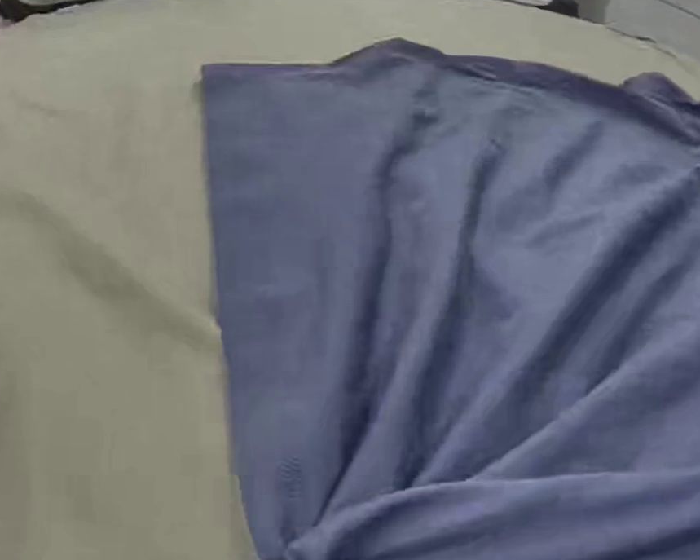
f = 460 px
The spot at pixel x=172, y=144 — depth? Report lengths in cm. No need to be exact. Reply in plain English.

The spot at pixel x=172, y=144 lies at roughly 29 cm from the camera.

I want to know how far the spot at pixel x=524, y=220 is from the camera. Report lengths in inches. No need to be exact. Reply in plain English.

Measured from the camera, the spot at pixel x=524, y=220 is 9 in away.

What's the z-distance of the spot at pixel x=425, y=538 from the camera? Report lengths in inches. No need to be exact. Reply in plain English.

From the viewpoint of this photo, the spot at pixel x=425, y=538 is 4 in away.

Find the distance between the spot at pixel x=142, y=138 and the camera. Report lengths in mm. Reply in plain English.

The spot at pixel x=142, y=138 appears at a camera distance of 296 mm.

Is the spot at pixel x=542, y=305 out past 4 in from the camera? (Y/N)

Y

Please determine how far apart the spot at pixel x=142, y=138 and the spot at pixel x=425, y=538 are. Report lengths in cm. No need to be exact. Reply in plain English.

The 3D distance between the spot at pixel x=142, y=138 and the spot at pixel x=425, y=538 comes to 30 cm.

